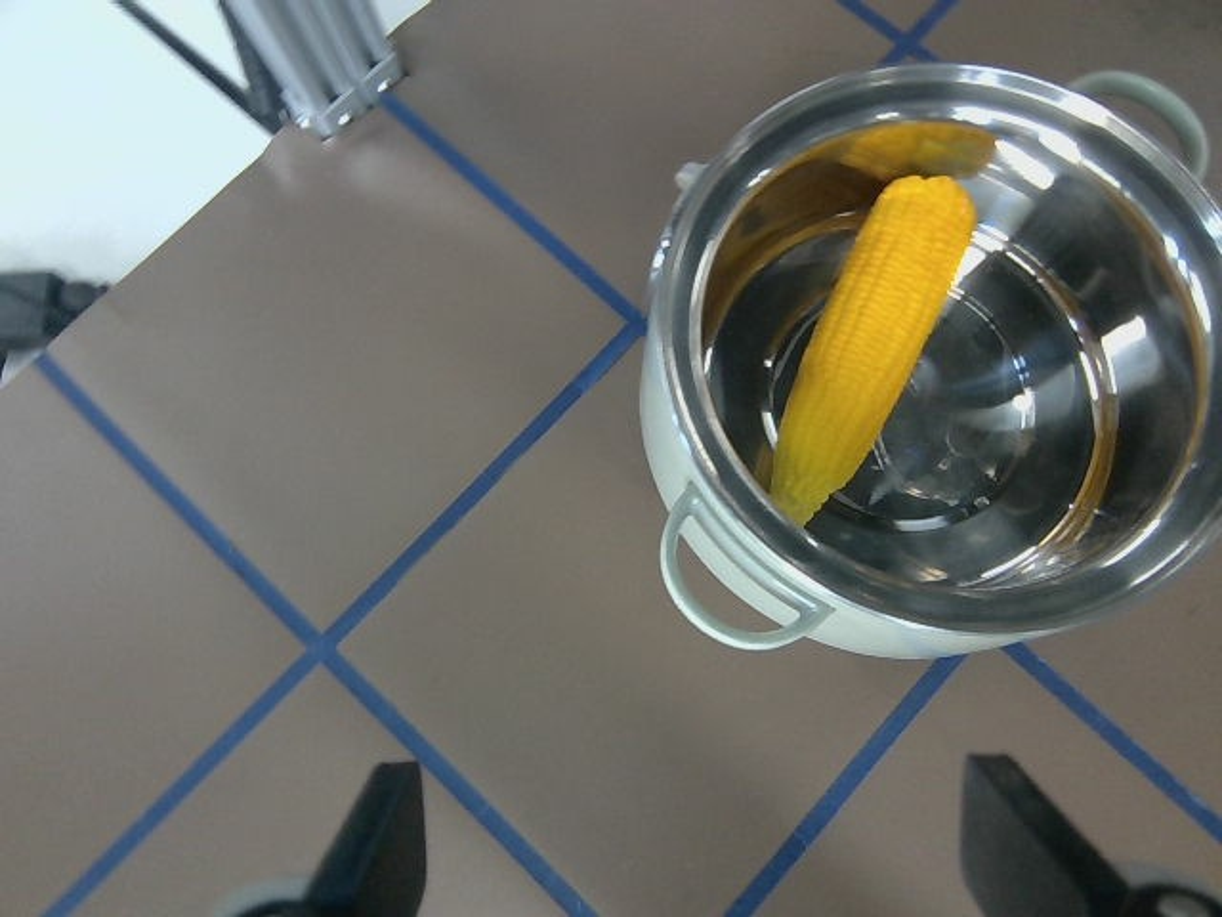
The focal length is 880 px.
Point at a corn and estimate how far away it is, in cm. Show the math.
Position in the image: (884, 304)
Edges: (818, 324), (912, 368)
Size in the image = √((912 − 818)² + (368 − 324)²) = 104 px
Actual size ≈ 4.5 cm
Depth = focal length × actual size ÷ size in the image = 880 × 4.5 ÷ 104 = 38.1 cm
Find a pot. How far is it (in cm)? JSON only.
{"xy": [1037, 486], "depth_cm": 41.2}
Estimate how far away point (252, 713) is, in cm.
44.4
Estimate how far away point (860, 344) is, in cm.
38.2
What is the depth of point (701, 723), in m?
0.437
